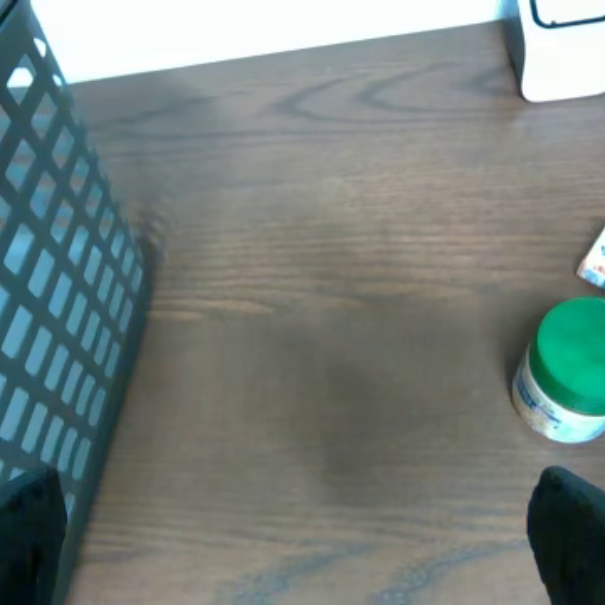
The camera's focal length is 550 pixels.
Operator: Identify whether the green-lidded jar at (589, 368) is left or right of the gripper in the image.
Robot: right
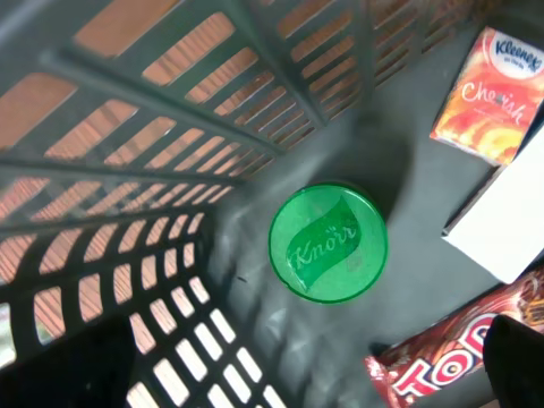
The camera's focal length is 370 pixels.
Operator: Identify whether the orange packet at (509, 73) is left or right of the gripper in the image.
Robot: right
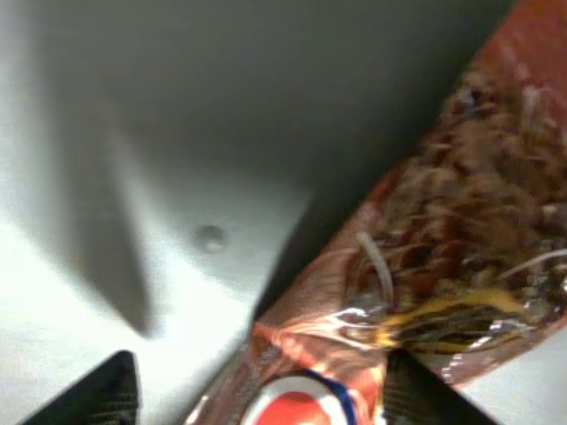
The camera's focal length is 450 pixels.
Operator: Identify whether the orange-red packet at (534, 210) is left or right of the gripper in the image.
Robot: right
